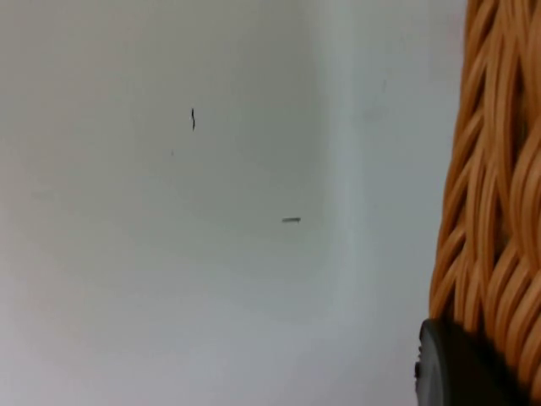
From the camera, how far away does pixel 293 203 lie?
0.382 m

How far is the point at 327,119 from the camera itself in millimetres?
385

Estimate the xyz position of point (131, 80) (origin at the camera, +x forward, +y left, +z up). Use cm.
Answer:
(33.4, 9.1, 8.4)

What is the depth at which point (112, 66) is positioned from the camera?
1.081 ft

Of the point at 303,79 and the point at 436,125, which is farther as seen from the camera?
the point at 436,125

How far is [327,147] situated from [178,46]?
0.127 m

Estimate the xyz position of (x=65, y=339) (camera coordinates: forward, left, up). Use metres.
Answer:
(0.334, 0.133, -0.081)

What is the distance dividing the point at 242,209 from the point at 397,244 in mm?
135

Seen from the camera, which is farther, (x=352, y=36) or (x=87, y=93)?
(x=352, y=36)

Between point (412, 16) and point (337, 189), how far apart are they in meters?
0.147

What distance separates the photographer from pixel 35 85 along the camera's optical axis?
315 mm

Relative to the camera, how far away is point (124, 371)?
350 millimetres

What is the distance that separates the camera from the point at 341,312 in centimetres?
40.5

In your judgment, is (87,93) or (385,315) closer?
(87,93)

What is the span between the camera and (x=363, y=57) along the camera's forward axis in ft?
1.284

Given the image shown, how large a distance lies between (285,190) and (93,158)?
0.436 ft

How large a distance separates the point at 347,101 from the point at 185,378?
0.233 m

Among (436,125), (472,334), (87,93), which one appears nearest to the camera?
(472,334)

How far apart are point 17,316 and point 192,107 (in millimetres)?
172

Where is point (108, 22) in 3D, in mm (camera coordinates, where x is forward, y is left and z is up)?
(327, 103, 119)

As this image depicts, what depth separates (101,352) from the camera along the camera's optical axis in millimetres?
343

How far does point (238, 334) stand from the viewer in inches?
14.82

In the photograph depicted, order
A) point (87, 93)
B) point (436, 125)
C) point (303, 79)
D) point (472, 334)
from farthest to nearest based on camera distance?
point (436, 125), point (303, 79), point (87, 93), point (472, 334)
